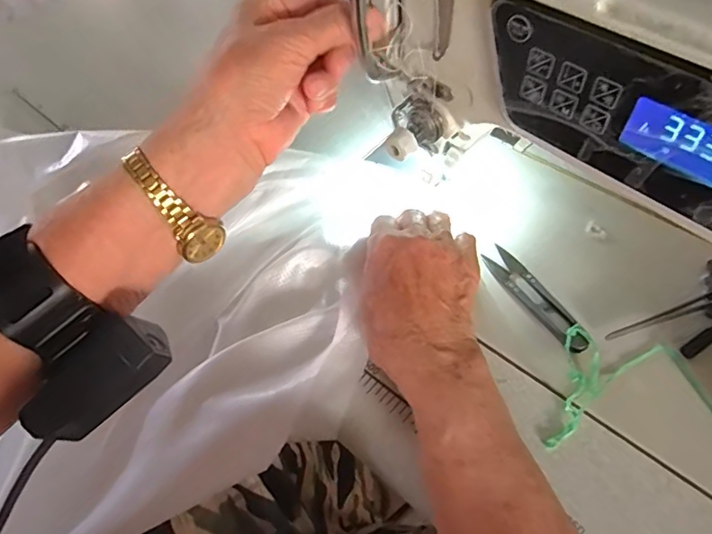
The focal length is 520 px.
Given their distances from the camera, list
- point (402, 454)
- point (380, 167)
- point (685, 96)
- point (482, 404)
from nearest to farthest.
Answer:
point (685, 96) < point (482, 404) < point (402, 454) < point (380, 167)

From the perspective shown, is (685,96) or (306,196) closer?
(685,96)

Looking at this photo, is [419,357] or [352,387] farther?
[352,387]

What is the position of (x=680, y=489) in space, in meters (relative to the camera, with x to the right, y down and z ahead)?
(0.185, 0.126, 0.290)

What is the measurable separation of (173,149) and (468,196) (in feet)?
0.809

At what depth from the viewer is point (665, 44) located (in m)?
0.190

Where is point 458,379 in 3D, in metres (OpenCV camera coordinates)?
(0.057, 0.063, 0.288)

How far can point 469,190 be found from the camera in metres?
0.427

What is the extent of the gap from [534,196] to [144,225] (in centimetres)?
29.7

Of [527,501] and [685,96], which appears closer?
[685,96]

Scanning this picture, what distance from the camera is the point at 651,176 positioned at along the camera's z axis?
0.732 ft

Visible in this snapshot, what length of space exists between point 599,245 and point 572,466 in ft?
0.548

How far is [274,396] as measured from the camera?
1.104ft

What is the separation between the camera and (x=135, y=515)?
38.1cm

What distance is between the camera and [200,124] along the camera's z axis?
9.99 inches

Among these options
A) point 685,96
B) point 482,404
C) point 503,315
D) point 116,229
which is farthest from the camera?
point 503,315

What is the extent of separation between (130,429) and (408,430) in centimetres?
21.1

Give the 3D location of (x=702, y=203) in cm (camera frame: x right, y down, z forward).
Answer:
(14.4, -2.6, 21.4)

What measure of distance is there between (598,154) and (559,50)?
0.163 feet

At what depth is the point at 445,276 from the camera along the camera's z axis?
12.76 inches

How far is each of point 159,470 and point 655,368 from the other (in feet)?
1.124

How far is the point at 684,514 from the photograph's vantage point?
11.14 inches

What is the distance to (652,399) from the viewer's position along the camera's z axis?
1.043ft
